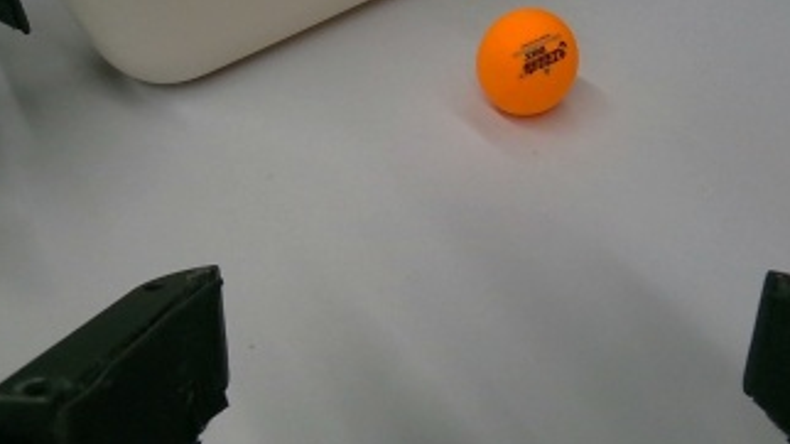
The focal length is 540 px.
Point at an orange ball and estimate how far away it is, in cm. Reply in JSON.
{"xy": [528, 65], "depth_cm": 19.5}
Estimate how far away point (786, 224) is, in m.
0.18
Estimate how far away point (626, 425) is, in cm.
14.6
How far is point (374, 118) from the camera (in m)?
0.23
